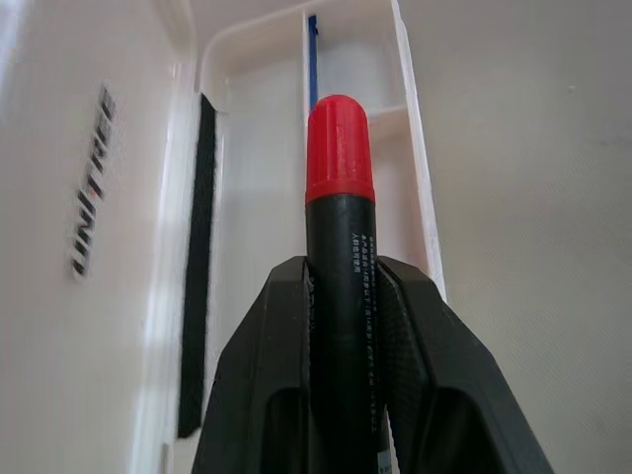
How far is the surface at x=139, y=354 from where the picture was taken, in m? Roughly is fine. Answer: ~0.12m
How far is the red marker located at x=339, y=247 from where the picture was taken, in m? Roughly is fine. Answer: ~0.09m
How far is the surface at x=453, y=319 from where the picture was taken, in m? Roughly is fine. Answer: ~0.07m
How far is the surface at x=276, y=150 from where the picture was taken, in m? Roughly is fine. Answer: ~0.16m
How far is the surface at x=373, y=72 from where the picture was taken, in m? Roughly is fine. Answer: ~0.15m
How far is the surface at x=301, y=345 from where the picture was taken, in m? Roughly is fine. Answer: ~0.06m
